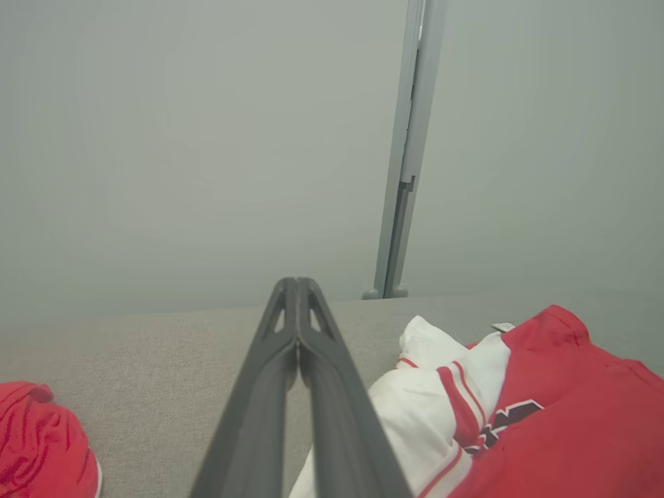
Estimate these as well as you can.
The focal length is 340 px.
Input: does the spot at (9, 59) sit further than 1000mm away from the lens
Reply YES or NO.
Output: NO.
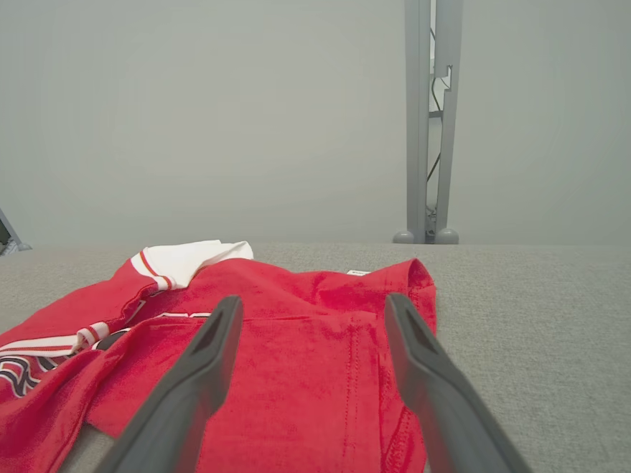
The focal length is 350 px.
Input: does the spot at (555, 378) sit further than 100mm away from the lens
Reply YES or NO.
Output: YES.
